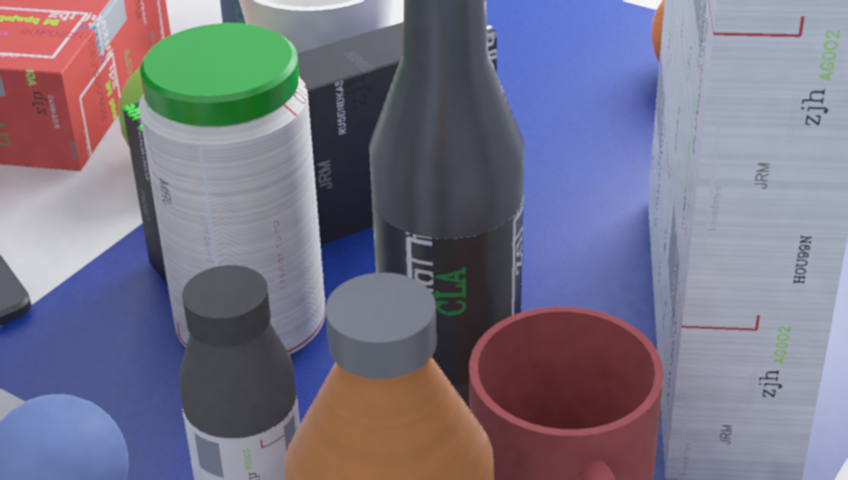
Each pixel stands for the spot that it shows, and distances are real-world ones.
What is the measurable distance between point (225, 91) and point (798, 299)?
0.24 metres

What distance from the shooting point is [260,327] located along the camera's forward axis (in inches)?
19.87

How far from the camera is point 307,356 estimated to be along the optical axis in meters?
0.67

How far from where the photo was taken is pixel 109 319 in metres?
0.69

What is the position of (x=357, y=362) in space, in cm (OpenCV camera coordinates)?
(-1.8, 3.3, 38.6)

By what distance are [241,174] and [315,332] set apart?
106 mm

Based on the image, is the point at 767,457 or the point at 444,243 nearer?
the point at 444,243

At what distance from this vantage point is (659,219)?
679mm

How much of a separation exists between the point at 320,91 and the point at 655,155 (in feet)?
0.56

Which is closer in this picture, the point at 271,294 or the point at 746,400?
the point at 746,400

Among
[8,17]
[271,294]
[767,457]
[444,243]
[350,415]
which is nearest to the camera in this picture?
[350,415]

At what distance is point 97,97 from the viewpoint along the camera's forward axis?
0.81 meters

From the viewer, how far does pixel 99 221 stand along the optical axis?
761 millimetres

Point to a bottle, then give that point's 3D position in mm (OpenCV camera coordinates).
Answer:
(235, 378), at (-66, 49, 508)

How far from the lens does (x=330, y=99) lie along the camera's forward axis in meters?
0.69

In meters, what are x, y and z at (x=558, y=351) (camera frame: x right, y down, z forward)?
(0.052, 0.043, 0.554)

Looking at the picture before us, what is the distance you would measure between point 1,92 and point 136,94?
0.08 m

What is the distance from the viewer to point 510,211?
554 millimetres
